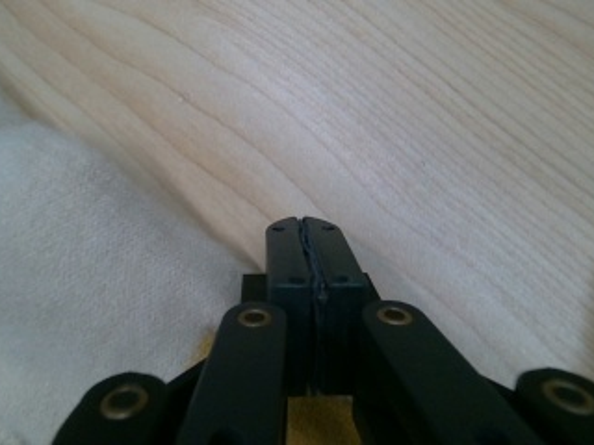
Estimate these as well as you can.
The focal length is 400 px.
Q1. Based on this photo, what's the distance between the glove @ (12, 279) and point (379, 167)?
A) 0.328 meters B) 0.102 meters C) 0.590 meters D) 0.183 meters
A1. B

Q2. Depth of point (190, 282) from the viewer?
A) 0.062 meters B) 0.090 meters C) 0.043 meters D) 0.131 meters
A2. B

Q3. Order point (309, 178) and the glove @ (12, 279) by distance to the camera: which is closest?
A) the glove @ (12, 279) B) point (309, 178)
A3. A

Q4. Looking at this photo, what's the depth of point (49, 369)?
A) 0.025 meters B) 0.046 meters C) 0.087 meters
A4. C

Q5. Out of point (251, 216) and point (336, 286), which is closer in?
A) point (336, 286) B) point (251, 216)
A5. A

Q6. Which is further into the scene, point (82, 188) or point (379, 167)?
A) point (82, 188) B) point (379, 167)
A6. B

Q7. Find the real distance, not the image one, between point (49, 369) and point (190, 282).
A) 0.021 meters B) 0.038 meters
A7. B

